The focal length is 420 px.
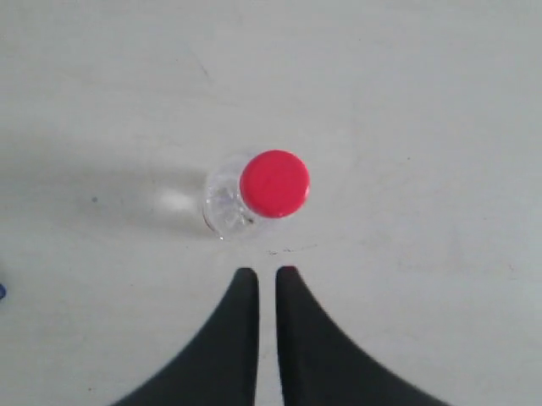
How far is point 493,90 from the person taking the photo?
471 mm

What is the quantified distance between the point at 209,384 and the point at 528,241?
0.49 metres

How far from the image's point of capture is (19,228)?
37.7 cm

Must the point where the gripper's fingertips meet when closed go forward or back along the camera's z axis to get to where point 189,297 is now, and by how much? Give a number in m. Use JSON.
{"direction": "forward", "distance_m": 0.273}

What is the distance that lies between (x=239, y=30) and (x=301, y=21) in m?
0.07

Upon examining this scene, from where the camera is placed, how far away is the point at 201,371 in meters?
0.07

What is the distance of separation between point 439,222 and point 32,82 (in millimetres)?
425

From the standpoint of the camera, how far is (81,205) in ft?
1.27

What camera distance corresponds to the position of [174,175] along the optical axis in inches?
15.92

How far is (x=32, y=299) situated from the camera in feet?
1.22

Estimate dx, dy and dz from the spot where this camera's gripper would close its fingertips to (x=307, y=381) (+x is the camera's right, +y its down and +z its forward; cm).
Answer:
(0.4, -0.3, -5.4)

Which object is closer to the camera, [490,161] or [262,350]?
[262,350]

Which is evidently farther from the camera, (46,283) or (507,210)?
(507,210)

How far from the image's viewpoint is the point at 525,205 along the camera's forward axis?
461mm

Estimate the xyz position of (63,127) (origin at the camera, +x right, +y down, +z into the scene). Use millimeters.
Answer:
(-193, -54, 392)

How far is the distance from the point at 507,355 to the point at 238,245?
30.4 cm

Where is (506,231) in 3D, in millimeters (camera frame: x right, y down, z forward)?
(255, 50, 454)

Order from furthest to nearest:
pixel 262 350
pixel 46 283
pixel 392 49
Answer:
1. pixel 392 49
2. pixel 46 283
3. pixel 262 350

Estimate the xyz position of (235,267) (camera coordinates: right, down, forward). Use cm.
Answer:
(-3.3, 8.0, 40.4)

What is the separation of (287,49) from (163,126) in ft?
0.49

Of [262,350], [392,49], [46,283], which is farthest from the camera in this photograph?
[392,49]

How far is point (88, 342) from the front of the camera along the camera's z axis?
0.38m

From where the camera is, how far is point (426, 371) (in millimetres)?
422

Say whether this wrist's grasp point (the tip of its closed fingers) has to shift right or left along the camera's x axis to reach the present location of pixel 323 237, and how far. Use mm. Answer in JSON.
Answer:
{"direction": "right", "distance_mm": 52}

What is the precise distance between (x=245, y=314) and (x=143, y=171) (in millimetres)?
333

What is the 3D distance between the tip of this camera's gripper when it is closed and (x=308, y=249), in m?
0.30
